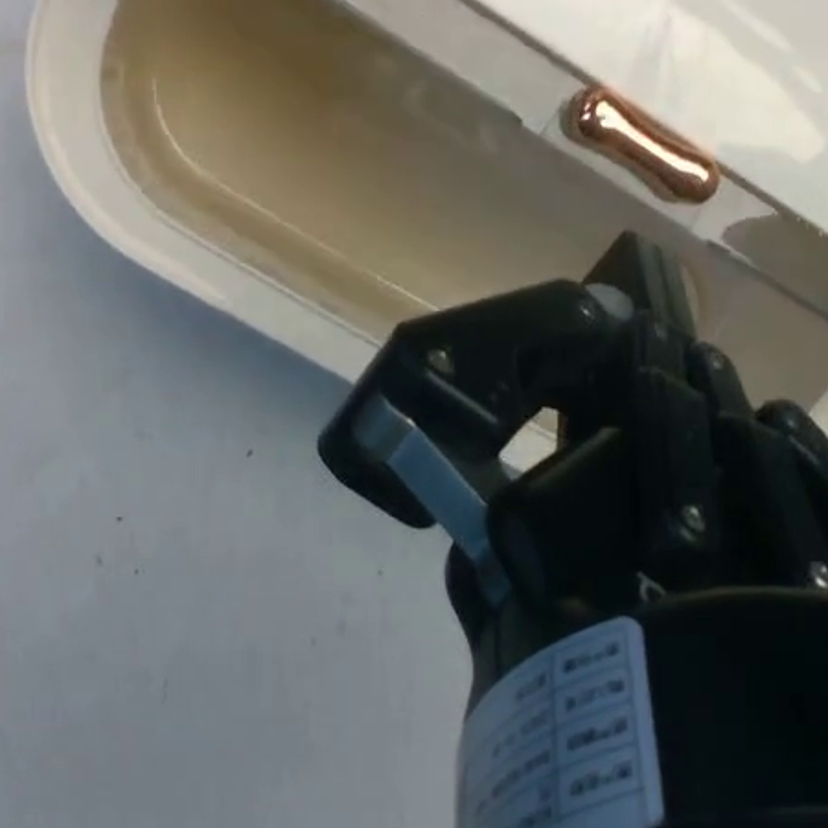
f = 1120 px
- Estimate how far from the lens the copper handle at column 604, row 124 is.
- Approximately 29.0 centimetres.
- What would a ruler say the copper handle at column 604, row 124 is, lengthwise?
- Approximately 4.5 centimetres.
